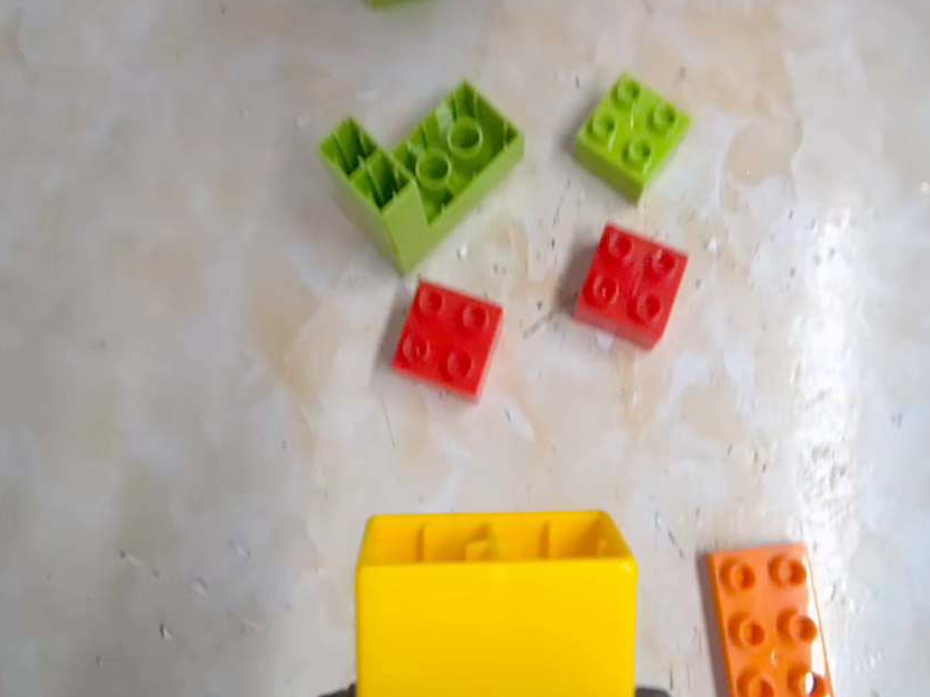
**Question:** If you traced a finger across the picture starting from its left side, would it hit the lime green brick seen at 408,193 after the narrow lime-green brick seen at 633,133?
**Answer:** no

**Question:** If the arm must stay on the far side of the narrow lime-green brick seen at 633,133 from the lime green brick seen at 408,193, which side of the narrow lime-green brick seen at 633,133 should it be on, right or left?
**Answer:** right

